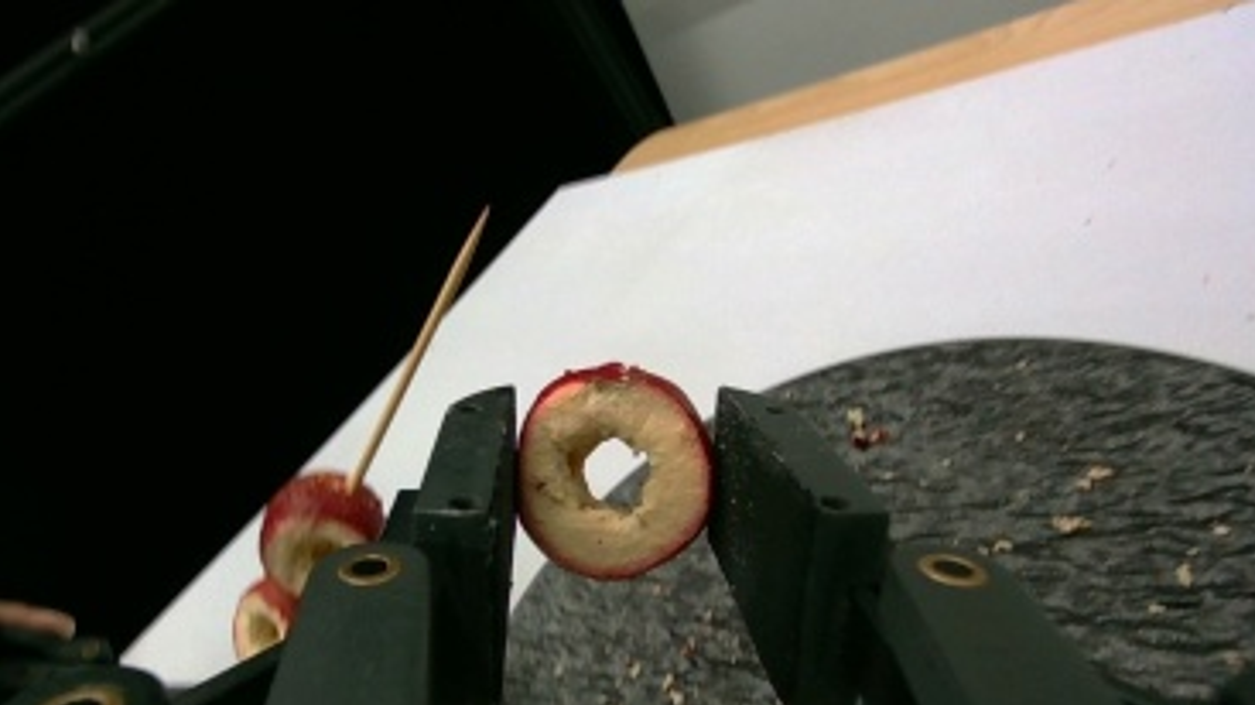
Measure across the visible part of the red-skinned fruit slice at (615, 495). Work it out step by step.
Physical size ≈ 3.0 cm
Endpoints: (615, 364), (615, 576)
Size in pixels = 576 - 364 = 212 px
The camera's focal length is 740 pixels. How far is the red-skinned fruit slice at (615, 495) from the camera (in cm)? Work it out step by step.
Depth = focal length × physical size / size in pixels = 740 × 3.0 / 212 = 10.5 cm
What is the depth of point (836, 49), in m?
1.41
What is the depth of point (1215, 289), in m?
0.19
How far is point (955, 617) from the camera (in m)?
0.06
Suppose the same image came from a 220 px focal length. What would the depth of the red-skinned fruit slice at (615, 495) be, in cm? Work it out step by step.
Depth = focal length × physical size / size in pixels = 220 × 3.0 / 212 = 3.1 cm
